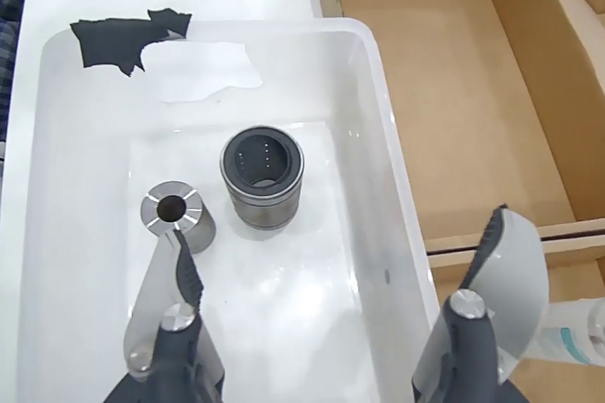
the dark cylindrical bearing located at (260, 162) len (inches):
2.9
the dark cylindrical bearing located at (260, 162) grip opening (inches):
1.8
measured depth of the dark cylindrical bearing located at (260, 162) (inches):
9.2
